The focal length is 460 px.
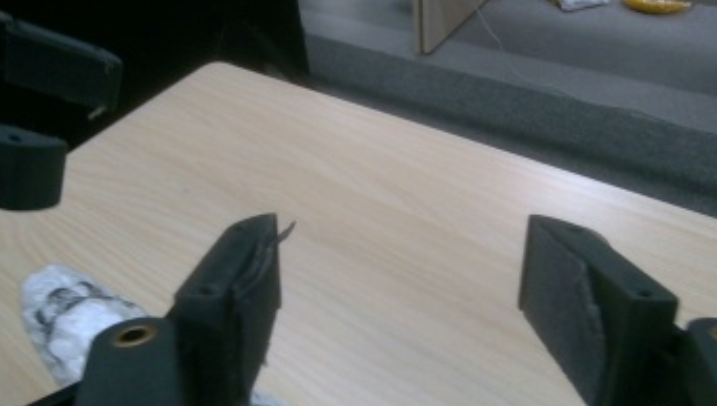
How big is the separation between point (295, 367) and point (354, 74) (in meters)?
1.601

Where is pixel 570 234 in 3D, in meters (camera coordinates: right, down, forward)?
(0.041, 0.006, 0.088)

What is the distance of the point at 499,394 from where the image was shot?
0.299 meters

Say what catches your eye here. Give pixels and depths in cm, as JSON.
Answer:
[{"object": "cloth", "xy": [72, 310], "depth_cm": 14.5}]

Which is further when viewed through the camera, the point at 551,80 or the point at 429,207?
the point at 551,80

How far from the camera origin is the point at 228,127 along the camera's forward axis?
0.545m

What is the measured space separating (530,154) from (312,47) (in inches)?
41.52

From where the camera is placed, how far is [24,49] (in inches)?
7.09

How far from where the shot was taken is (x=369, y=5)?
2.123m

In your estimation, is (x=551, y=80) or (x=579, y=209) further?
(x=551, y=80)

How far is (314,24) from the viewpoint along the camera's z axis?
6.805 ft

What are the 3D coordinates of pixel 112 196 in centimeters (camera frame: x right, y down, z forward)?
(-26.1, -0.7, 48.4)

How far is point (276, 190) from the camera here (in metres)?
0.460

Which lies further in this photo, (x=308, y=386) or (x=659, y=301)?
(x=308, y=386)

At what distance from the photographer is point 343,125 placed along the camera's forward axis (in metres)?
0.521

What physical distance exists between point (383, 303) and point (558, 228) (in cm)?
27.6

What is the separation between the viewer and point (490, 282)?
358 mm

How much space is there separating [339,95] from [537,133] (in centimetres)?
72.7
